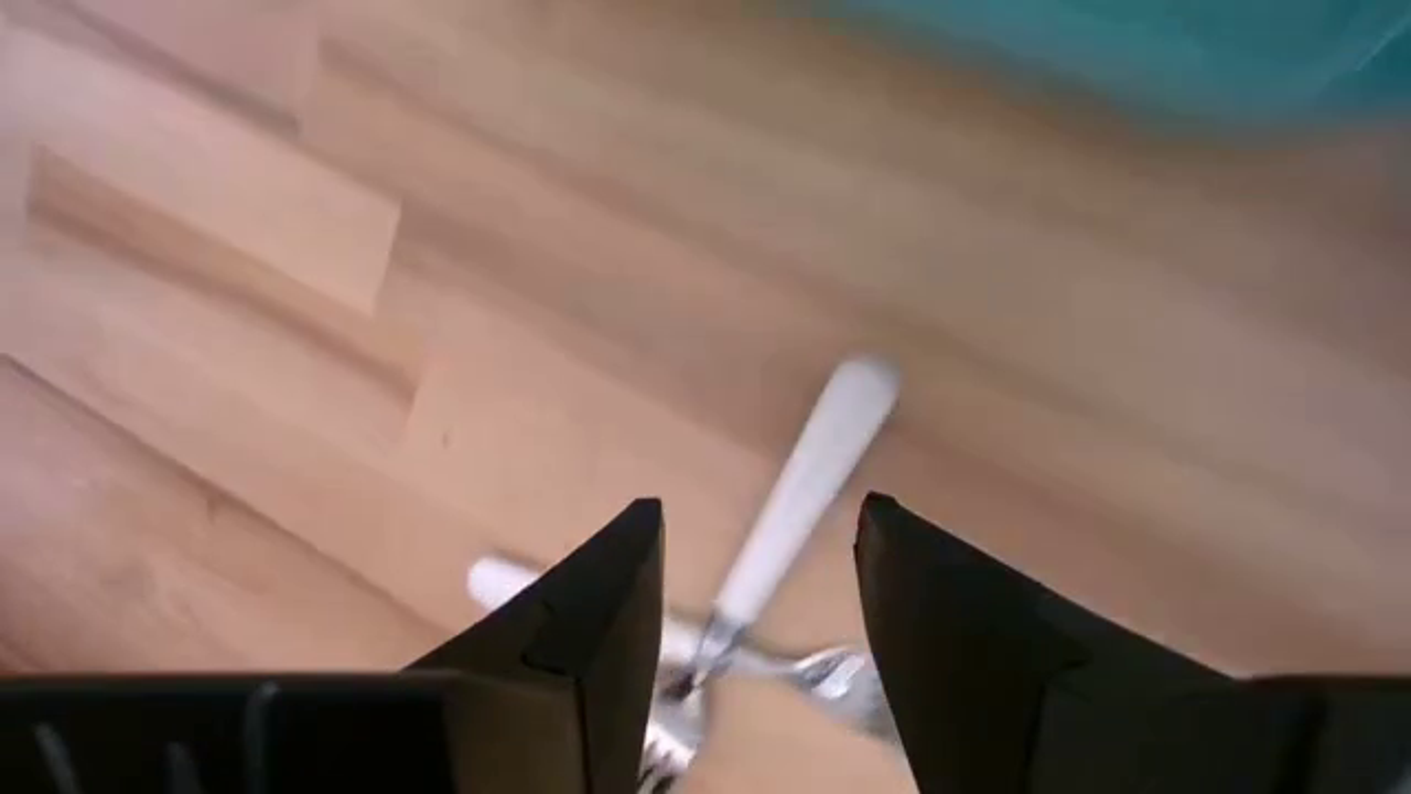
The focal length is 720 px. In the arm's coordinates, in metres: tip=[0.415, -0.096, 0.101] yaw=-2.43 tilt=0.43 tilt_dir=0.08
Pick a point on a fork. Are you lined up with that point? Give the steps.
Fork: pixel (854, 404)
Where the gripper would land: (858, 435)
Error right in the image: about -0.001 m
Error up in the image: about 0.008 m
Image right, in the arm's axes = (cos(yaw), sin(yaw)) = (cos(-2.43), sin(-2.43)) = (-0.757, -0.653)
Image up, in the arm's axes = (-sin(yaw), cos(yaw)) = (0.653, -0.757)
Move = error right * image right + error up * image up = -0.001 * (-0.757, -0.653) + 0.008 * (0.653, -0.757) = (0.006, -0.005) m
New position = tip + move = (0.415, -0.096) + (0.006, -0.005) = (0.421, -0.101) m
Length of the move = sqrt(0.006^2 + (-0.005)^2) = 0.008 m
Lined up (within 0.02 m)? 0.008 < 0.02, so yes
